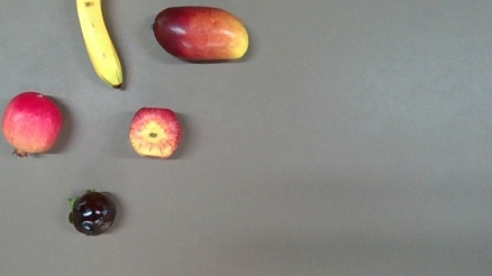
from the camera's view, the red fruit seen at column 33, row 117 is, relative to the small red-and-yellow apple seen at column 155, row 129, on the left.
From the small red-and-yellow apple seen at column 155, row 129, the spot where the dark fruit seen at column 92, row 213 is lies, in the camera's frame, 8.6cm left, 10.7cm down and 3.5cm forward.
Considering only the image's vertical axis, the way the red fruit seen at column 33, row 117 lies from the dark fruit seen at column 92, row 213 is up.
